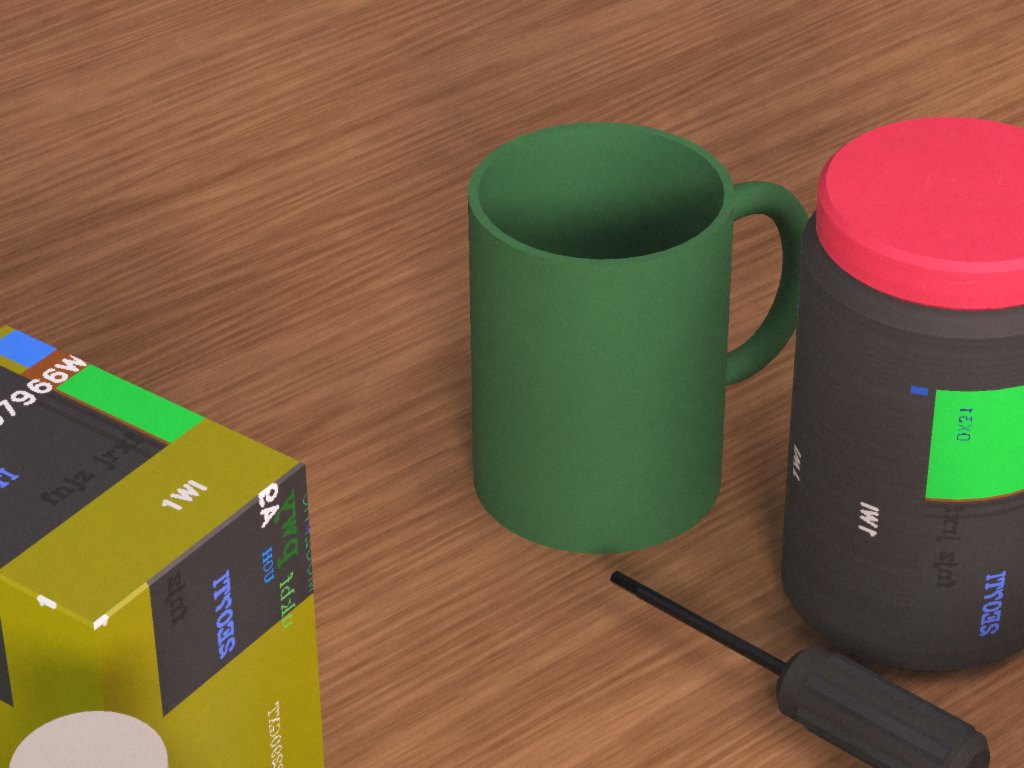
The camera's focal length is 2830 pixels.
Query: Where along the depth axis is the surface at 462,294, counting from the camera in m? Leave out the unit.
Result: 0.960
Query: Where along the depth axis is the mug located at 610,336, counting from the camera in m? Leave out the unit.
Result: 0.801
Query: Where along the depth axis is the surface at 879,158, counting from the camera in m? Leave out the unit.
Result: 0.762
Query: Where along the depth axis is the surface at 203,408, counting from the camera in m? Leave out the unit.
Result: 0.908
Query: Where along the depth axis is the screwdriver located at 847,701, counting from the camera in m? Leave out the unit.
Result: 0.765
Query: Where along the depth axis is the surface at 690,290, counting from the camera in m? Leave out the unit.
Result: 0.803
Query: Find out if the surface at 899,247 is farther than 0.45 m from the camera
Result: yes
